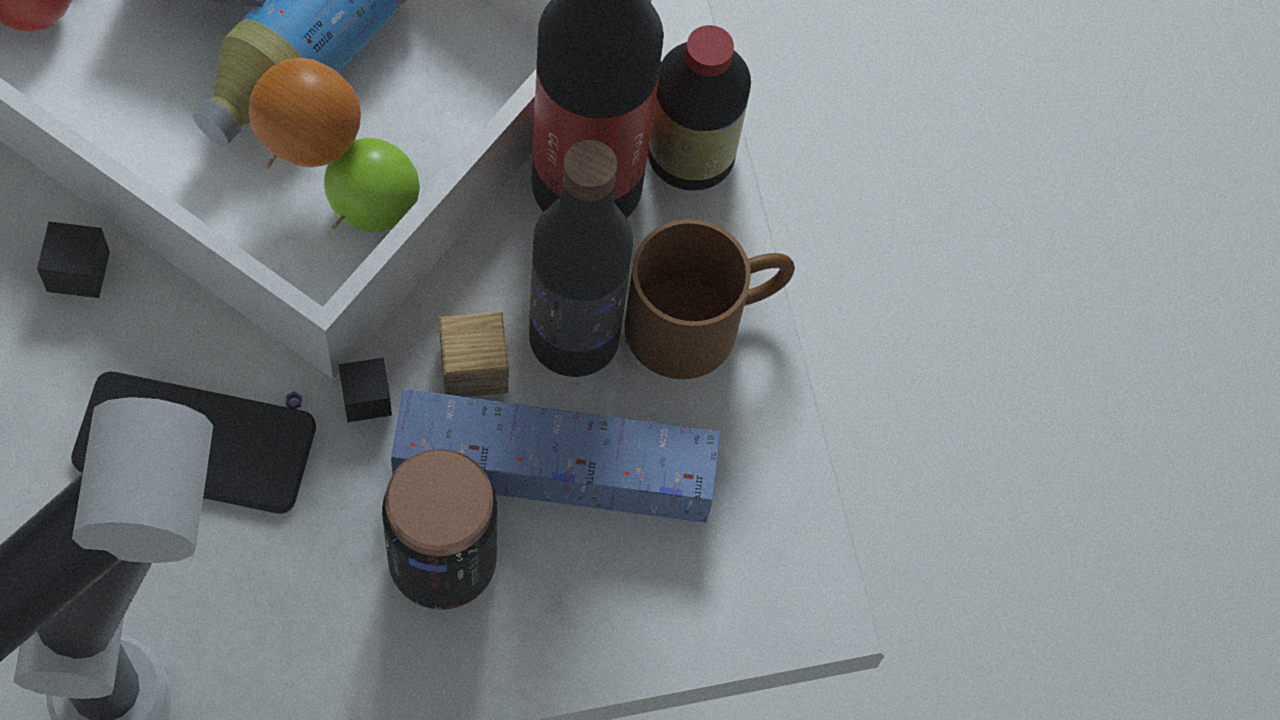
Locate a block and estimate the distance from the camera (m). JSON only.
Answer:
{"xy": [474, 354], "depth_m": 1.351}

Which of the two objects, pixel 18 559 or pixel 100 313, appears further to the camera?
pixel 100 313

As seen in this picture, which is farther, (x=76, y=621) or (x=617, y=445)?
(x=617, y=445)

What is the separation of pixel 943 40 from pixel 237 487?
133.2 cm

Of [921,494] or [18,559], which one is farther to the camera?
[921,494]

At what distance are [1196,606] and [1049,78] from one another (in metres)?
0.633

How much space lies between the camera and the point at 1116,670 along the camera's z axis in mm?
2148

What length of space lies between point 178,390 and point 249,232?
12.3 centimetres

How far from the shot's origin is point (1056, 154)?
239.0 centimetres

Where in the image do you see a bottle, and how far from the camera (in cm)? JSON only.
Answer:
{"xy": [580, 267], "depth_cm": 125.8}

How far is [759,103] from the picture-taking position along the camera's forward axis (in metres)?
2.391

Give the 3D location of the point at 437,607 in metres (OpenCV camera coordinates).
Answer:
(-0.125, 0.152, 1.314)

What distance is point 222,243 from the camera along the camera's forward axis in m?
1.333

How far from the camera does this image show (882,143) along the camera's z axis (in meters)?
2.380

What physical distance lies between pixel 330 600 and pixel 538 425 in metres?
0.168

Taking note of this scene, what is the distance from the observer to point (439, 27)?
1492 millimetres

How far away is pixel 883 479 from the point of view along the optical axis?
2.216 m

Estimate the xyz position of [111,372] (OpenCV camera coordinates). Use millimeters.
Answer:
(-338, 8, 1364)

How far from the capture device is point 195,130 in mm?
1446
